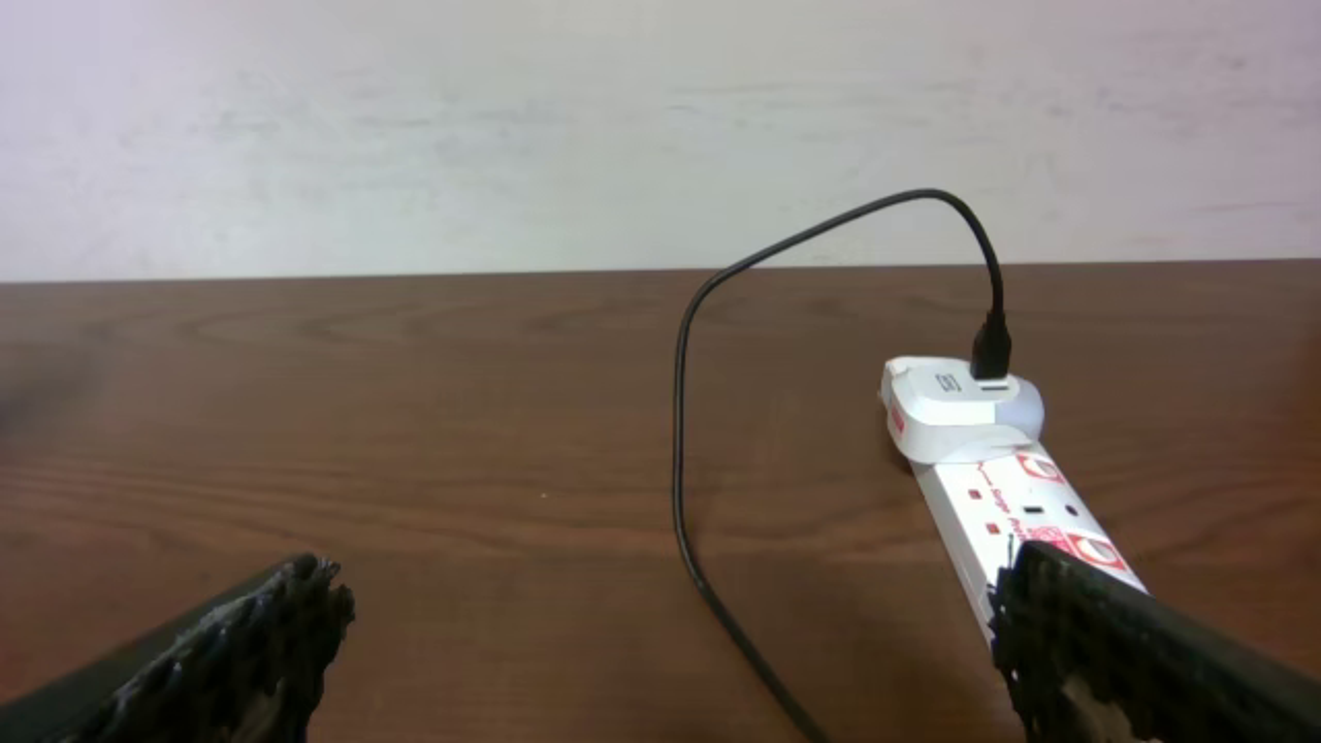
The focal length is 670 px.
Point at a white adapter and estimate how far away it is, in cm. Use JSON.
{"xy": [964, 422], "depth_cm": 31.8}
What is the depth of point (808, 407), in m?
0.411
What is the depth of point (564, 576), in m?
0.311
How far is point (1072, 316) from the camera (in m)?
0.482
